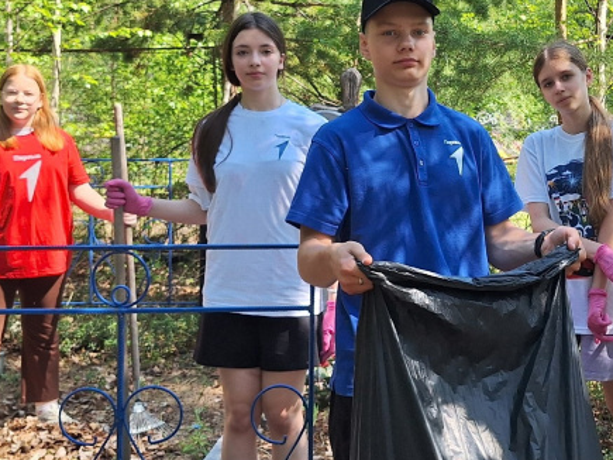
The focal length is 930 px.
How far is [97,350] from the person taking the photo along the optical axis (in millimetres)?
6961

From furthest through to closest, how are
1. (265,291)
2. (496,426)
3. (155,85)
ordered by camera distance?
(155,85) > (265,291) > (496,426)

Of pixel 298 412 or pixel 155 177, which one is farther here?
pixel 155 177

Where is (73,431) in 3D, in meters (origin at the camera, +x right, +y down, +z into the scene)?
(-1.21, 1.03, 5.19)

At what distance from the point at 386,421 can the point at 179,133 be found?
9553 mm

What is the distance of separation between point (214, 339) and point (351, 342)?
100cm

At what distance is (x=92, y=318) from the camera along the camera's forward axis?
7.22 meters

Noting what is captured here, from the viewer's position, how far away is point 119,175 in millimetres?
4205

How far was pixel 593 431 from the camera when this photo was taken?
6.15ft

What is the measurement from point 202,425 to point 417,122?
11.9 feet

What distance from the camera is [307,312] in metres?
3.08

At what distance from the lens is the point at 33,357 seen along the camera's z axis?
4.64 metres

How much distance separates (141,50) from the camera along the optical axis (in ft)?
31.0

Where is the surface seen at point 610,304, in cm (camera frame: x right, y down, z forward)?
(105, 25, 315)

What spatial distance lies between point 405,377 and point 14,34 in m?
8.96

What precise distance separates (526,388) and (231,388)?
4.77 feet

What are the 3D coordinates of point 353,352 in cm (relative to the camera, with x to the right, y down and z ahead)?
(11, 27, 212)

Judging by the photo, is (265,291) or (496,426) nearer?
(496,426)

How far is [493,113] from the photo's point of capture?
449 inches

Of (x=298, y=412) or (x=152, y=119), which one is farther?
(x=152, y=119)

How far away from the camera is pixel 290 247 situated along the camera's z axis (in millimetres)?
2831

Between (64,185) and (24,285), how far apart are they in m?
0.48

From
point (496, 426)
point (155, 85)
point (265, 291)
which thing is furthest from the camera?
point (155, 85)
